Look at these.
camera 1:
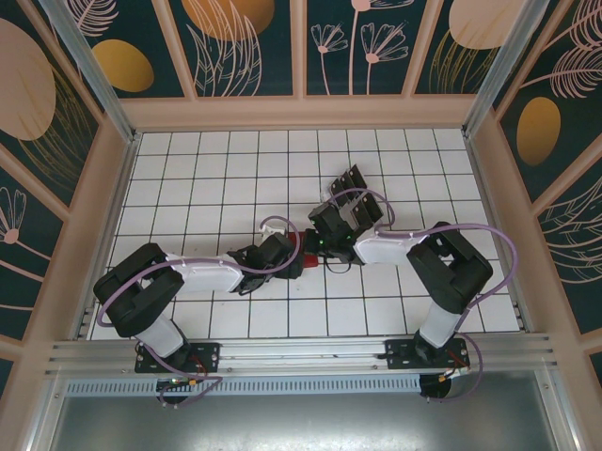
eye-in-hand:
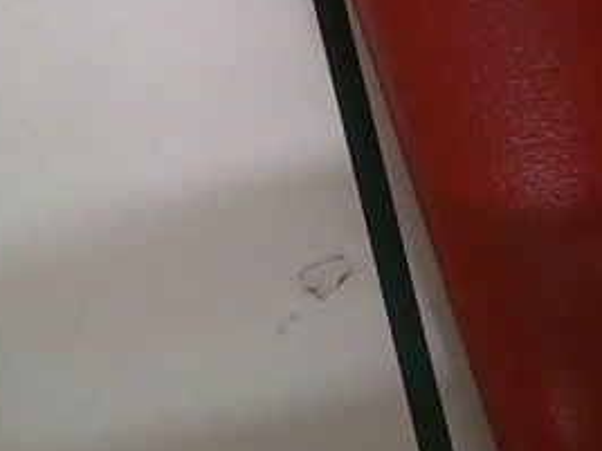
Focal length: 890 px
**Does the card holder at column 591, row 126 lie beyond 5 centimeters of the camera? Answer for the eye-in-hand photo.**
Yes

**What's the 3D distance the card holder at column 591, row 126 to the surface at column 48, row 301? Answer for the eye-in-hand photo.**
Roughly 6.4 centimeters

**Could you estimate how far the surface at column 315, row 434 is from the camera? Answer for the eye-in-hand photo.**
Roughly 10.5 centimeters

